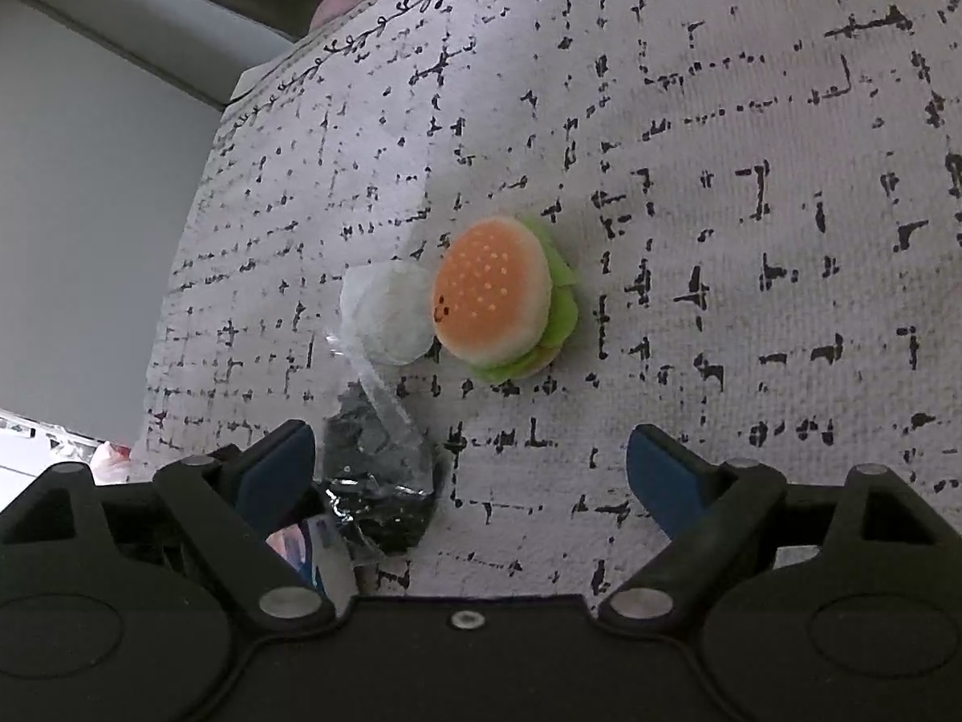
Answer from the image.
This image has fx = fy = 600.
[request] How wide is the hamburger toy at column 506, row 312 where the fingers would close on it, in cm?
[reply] 5.0 cm
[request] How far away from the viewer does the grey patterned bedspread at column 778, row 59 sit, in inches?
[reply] 6.7 in
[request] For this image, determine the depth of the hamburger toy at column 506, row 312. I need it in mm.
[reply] 189 mm
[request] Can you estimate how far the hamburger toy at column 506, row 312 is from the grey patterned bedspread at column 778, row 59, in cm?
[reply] 12.6 cm
